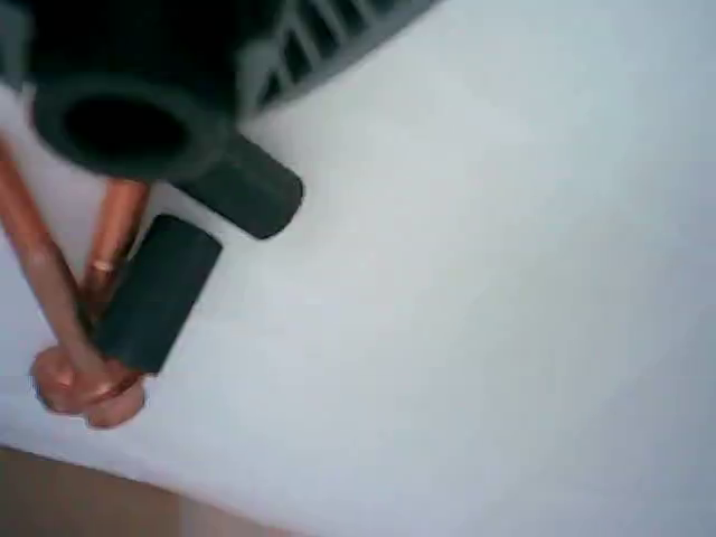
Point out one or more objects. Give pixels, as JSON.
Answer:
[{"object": "black sleeve", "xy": [116, 129]}]

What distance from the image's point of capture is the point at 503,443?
20.6 cm

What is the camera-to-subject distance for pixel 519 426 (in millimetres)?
206

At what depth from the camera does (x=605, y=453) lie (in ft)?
0.661

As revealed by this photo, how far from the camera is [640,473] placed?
0.647 ft

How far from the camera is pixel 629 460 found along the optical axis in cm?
20.0

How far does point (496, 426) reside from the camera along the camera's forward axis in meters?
0.206
